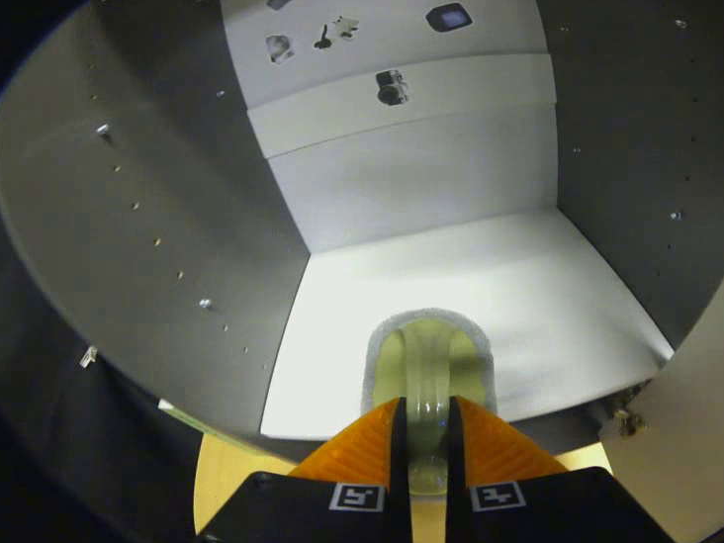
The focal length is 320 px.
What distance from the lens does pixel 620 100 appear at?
0.16 m

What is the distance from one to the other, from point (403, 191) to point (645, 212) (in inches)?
10.59

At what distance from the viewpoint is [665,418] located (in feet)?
0.47

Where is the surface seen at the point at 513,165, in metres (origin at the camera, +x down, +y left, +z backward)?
(-0.146, -0.175, -0.335)

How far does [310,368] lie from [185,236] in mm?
168

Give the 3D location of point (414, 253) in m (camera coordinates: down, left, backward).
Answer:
(-0.024, -0.062, -0.380)

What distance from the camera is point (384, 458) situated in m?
0.09

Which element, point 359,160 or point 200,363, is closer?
point 200,363

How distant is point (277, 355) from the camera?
317mm

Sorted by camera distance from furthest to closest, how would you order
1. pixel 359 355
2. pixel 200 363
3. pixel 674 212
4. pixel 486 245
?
pixel 486 245, pixel 359 355, pixel 200 363, pixel 674 212

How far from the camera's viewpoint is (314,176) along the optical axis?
0.37 meters

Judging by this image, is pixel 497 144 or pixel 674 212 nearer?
pixel 674 212

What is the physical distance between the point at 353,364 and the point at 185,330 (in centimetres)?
14.5

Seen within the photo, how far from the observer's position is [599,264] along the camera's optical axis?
0.865ft

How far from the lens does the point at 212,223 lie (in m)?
0.26

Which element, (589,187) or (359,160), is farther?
(359,160)

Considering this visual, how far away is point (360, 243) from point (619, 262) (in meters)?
0.32

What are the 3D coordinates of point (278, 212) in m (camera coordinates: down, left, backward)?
(-0.081, 0.104, -0.381)

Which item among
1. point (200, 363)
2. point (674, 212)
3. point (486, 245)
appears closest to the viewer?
point (674, 212)

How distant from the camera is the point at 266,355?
30.0cm

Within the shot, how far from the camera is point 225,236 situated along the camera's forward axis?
27.9 centimetres

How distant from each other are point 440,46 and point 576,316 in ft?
1.11

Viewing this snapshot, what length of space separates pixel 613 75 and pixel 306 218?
385mm
